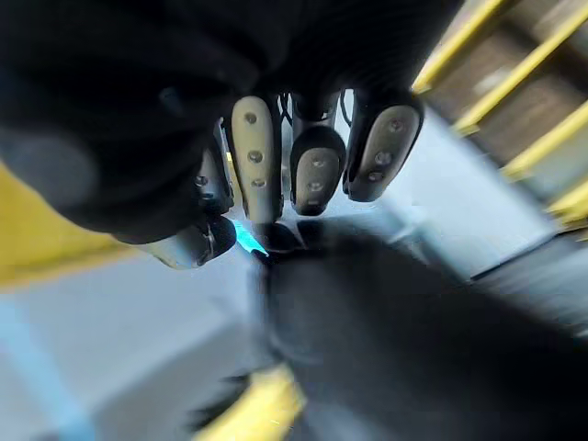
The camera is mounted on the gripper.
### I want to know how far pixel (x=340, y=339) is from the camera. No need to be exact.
About 8 centimetres from the camera.

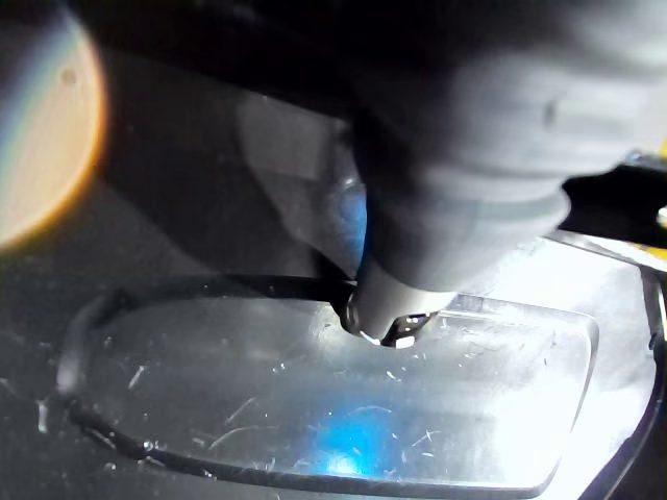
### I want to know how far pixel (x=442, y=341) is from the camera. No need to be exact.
About 14 centimetres from the camera.

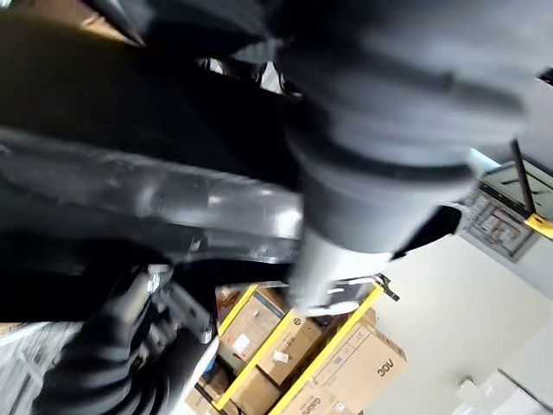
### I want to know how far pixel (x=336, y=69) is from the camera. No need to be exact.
About 9 centimetres from the camera.

